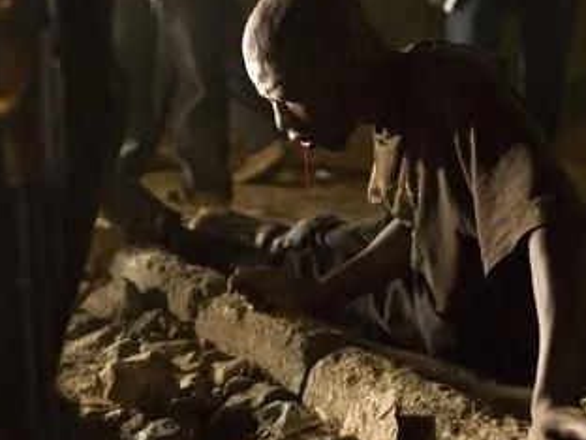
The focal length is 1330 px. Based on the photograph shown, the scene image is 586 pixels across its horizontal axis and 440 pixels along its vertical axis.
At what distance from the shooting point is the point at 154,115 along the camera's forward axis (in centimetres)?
510

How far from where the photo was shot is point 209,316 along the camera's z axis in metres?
3.06

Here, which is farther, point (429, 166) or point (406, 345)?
point (406, 345)

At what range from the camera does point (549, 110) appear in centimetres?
468

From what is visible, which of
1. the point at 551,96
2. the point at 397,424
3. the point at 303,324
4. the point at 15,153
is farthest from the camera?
the point at 551,96

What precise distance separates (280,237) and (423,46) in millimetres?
1125

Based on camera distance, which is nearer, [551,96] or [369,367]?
[369,367]

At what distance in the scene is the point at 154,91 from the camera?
5.06 meters

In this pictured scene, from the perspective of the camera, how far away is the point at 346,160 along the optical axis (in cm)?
621

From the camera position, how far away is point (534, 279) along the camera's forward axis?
2111 mm

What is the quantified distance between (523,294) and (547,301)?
56 centimetres

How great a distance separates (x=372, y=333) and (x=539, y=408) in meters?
1.12

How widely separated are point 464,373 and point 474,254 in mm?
291

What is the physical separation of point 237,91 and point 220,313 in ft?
8.65

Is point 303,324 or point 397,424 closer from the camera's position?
point 397,424

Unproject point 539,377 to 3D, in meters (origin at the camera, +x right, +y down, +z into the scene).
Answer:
(0.38, 0.24, 2.03)

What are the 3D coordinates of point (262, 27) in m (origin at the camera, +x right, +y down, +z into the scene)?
(-0.05, -0.33, 2.32)

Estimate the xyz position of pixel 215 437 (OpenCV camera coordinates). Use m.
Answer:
(-0.15, 0.41, 2.50)

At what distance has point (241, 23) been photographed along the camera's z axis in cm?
518

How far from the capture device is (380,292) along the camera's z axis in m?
3.07

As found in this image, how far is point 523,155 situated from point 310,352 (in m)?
0.70

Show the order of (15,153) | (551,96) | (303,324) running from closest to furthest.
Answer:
(15,153) → (303,324) → (551,96)

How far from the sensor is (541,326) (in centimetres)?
208
